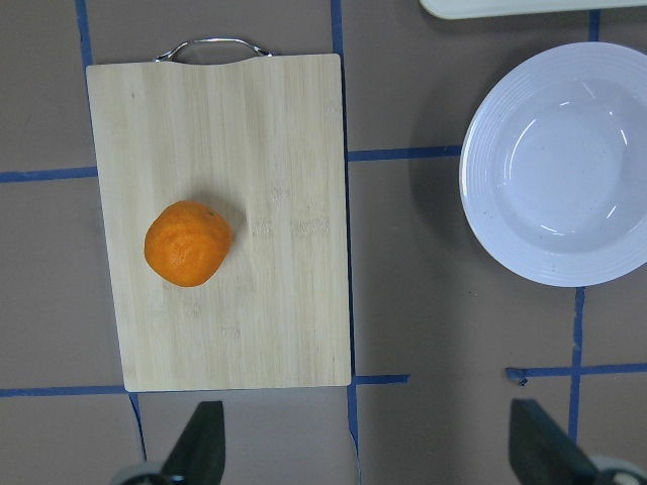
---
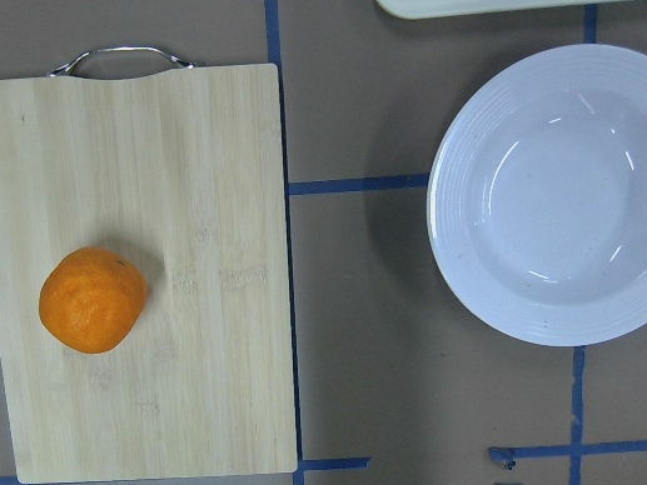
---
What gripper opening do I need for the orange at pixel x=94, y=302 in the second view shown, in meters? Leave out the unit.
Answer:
0.07
